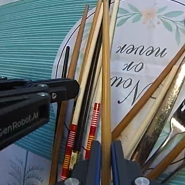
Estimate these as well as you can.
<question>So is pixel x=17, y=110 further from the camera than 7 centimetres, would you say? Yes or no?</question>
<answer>yes</answer>
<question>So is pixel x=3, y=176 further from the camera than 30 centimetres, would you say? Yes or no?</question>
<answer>no</answer>
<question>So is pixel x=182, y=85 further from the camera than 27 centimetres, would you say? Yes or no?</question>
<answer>no</answer>
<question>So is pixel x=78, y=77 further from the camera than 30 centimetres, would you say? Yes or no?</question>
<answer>no</answer>
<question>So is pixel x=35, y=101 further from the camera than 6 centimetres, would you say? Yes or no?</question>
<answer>yes</answer>
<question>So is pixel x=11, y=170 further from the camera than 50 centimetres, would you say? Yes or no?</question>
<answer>no</answer>
